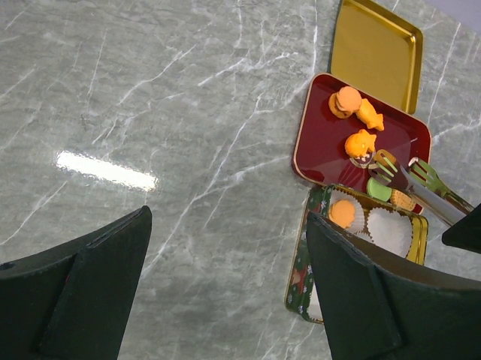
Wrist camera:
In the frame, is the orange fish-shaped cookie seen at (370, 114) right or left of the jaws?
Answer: Right
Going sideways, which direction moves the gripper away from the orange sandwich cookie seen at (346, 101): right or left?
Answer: Left
